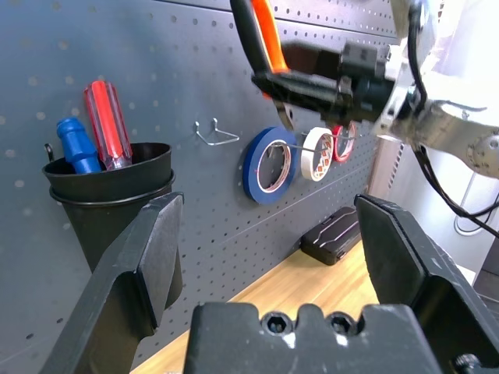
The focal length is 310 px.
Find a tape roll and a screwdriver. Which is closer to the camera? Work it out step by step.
Tape roll: pixel (273, 135), depth ≈ 43.3 cm
Screwdriver: pixel (101, 97), depth ≈ 23.4 cm
Depths: 23.4 < 43.3
Closer to the camera: screwdriver
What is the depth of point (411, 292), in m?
0.085
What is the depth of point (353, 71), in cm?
27.3
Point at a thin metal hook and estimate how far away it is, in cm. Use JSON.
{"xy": [214, 121], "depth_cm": 35.6}
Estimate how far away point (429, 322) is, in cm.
8.1
